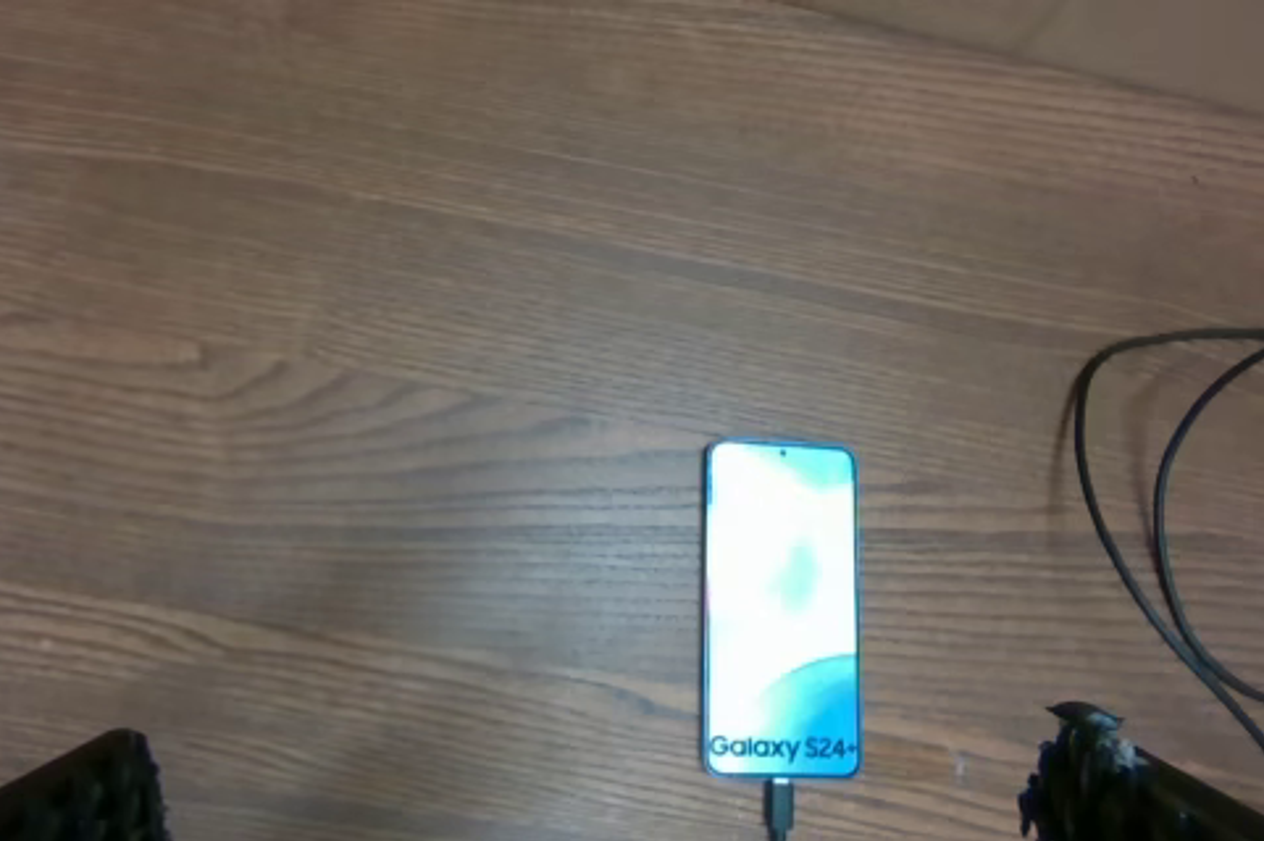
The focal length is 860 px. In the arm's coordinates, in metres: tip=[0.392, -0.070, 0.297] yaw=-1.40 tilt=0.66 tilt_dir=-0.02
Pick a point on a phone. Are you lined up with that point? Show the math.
Phone: at (784, 671)
Where the gripper would land if it went straight down: (469, 671)
Gap right in the picture ≈ 0.145 m
Gap up in the picture ≈ 0.001 m
Picture right, in the arm's axes = (cos(yaw), sin(yaw)) = (cos(-1.40), sin(-1.40)) = (0.170, -0.985)
Picture up, in the arm's axes = (-sin(yaw), cos(yaw)) = (0.985, 0.170)
Move = gap right × picture right + gap up × picture up = 0.145 × (0.170, -0.985) + 0.001 × (0.985, 0.170) = (0.026, -0.143) m
Goal = tip + move = (0.392, -0.070) + (0.026, -0.143) = (0.418, -0.213) m
Length of the move = √(0.026² + (-0.143)²) = 0.145 m
Lined up (within 0.02 m)? 0.145 ≥ 0.02, so no
